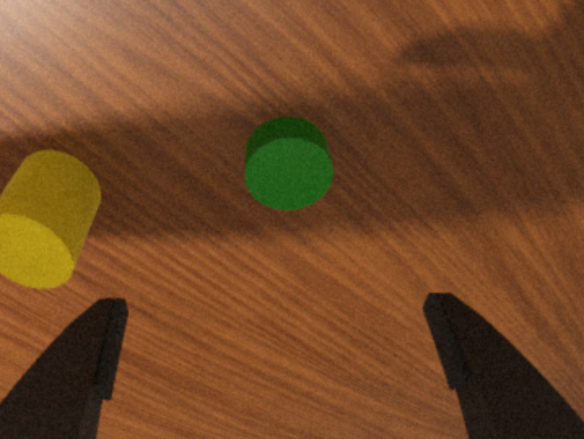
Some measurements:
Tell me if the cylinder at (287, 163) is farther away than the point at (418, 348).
No.
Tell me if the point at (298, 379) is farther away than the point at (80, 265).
Yes.
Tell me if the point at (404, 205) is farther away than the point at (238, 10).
Yes.
